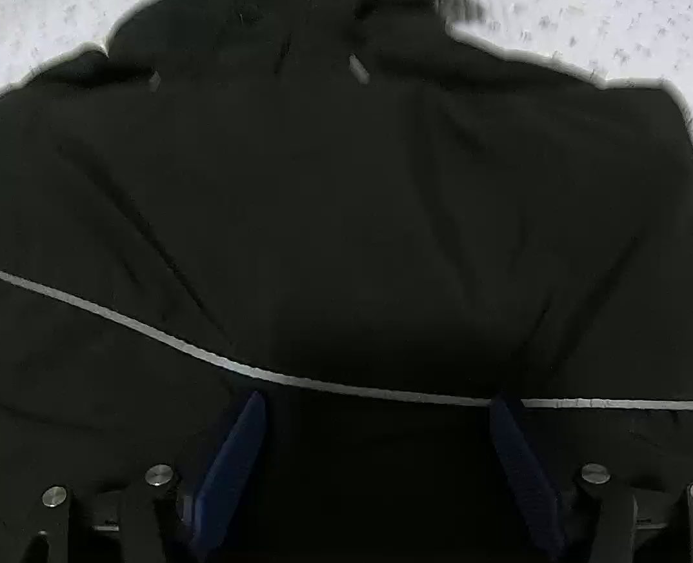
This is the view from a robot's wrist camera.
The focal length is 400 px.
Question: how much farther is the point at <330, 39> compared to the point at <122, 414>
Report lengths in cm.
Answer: ~6.9 cm.

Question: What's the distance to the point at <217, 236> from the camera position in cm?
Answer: ~13.9 cm.

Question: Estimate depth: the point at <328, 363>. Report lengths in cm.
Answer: ~11.9 cm.

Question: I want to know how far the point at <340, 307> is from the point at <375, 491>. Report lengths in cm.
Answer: ~5.7 cm.

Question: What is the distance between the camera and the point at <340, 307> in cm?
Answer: ~12.5 cm.

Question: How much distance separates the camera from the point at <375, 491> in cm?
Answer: ~9.9 cm.

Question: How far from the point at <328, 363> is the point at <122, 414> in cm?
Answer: ~7.5 cm.

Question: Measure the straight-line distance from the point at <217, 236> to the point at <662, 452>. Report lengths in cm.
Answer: ~17.8 cm.

